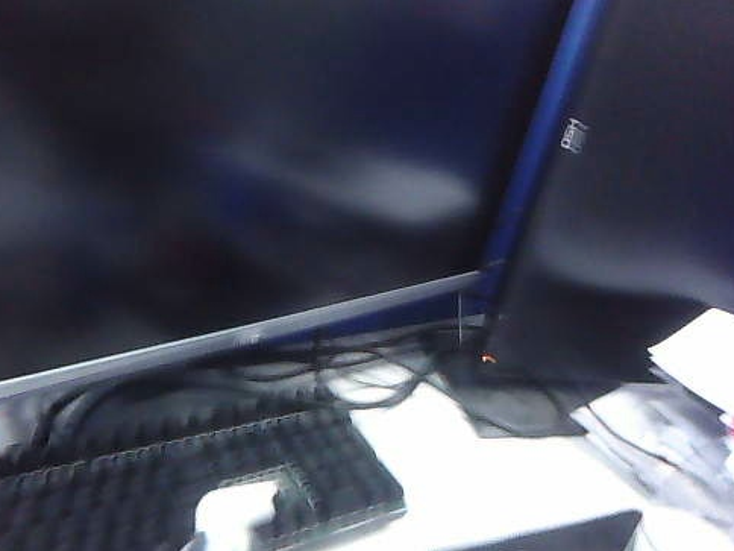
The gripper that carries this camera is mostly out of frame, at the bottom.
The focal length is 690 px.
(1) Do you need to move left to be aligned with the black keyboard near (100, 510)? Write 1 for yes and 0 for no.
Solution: 1
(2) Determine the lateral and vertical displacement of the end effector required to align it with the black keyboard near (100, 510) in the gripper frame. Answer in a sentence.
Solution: To line the gripper up with the black keyboard near (100, 510) in its own frame, it should move 0.122 metres left and 0.288 metres down.
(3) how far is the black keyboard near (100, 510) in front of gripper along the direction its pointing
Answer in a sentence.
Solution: Measured along the approach axis, the fingertips are short of the black keyboard near (100, 510) by 0.260 metres.
